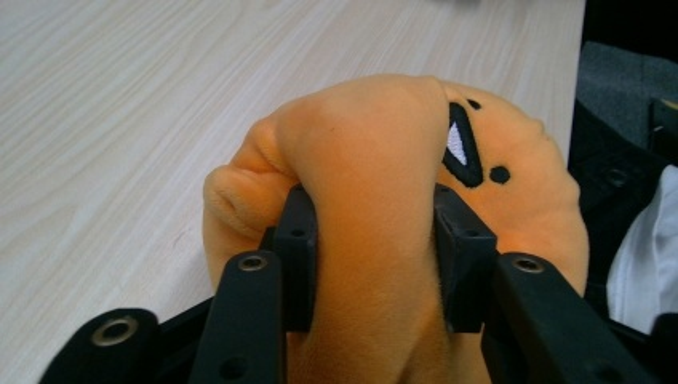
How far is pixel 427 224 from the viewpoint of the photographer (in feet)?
0.277

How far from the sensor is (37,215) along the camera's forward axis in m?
0.174

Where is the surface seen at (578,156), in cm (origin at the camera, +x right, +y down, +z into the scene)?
(22.7, -3.4, 32.7)

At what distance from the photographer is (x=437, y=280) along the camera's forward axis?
8.3 cm

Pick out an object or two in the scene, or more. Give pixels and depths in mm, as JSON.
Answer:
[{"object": "plush toy", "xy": [376, 151], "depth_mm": 86}]

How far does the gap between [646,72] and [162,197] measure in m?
1.863

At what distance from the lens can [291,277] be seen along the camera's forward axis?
7.6 cm

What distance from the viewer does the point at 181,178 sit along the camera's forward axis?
191mm

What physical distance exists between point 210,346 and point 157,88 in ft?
0.722

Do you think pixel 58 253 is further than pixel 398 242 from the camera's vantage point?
Yes

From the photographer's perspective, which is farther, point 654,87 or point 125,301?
point 654,87

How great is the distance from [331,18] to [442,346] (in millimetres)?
264

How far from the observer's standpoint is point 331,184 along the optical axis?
0.086 meters

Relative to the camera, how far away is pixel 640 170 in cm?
31.0

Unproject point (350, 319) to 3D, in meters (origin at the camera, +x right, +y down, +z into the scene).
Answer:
(0.003, 0.029, 0.079)

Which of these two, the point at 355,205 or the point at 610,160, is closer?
the point at 355,205

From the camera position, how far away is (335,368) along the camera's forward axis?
3.09 inches
